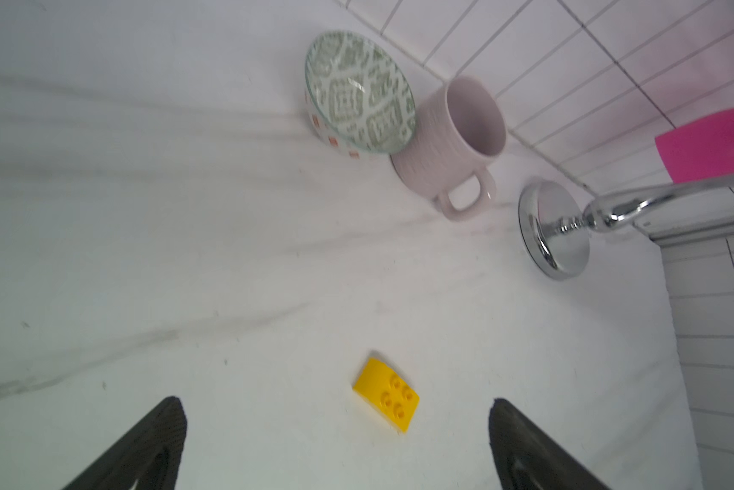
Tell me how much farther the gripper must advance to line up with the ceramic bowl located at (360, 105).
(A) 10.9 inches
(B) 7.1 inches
A

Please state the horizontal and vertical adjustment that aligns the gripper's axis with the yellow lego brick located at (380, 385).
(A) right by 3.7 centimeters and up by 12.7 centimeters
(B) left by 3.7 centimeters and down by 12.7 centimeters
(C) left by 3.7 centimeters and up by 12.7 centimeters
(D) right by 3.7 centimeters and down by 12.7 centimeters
D

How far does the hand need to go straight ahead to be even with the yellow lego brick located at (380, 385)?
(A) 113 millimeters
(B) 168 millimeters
A

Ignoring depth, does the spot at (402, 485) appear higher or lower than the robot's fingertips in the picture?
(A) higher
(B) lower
B

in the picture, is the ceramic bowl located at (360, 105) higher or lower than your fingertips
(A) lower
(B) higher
B

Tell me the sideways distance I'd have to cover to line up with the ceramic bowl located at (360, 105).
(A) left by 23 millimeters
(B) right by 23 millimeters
B

